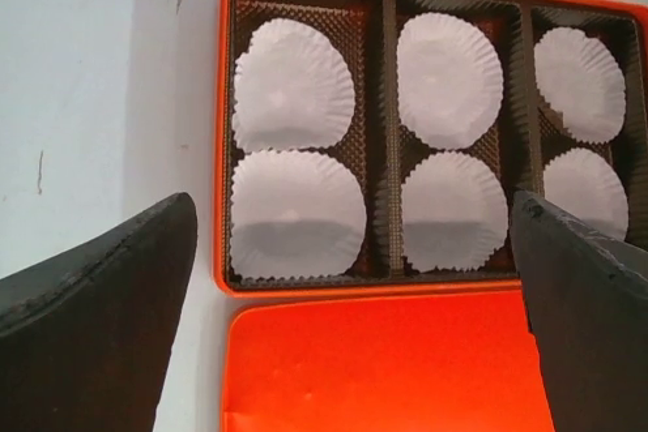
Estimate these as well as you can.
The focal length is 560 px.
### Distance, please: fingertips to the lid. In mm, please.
266 mm

